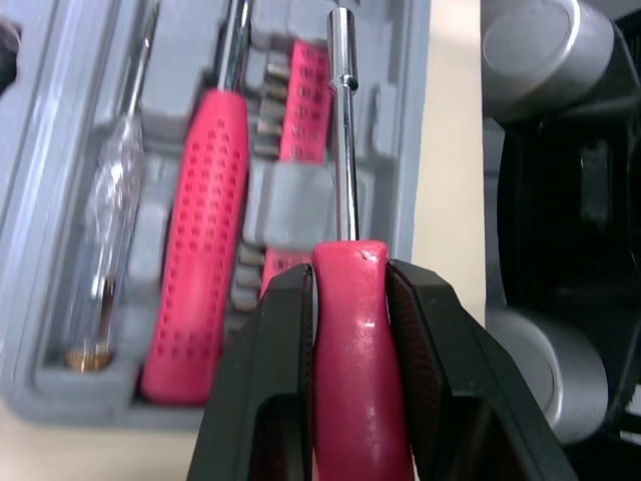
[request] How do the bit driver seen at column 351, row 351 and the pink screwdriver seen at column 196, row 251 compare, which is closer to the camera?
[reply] The bit driver
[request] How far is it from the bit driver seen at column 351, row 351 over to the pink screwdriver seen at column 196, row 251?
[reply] Approx. 0.068 metres
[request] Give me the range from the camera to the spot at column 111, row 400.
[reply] Approx. 0.112 metres
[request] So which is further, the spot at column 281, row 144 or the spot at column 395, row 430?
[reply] The spot at column 281, row 144
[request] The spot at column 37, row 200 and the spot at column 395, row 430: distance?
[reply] Approx. 0.114 metres
